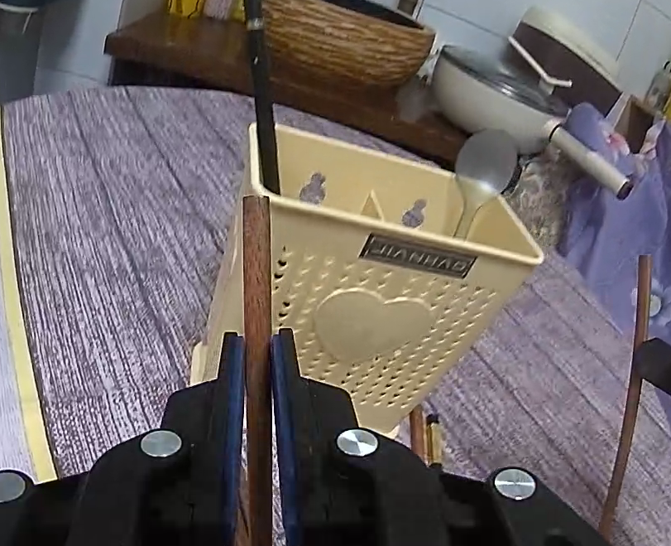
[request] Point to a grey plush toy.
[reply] can't see any grey plush toy
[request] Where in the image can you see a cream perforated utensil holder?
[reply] [381, 289]
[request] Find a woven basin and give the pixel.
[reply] [343, 32]
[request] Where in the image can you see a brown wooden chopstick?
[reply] [256, 273]
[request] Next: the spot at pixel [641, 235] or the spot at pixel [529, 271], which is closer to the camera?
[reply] the spot at pixel [529, 271]
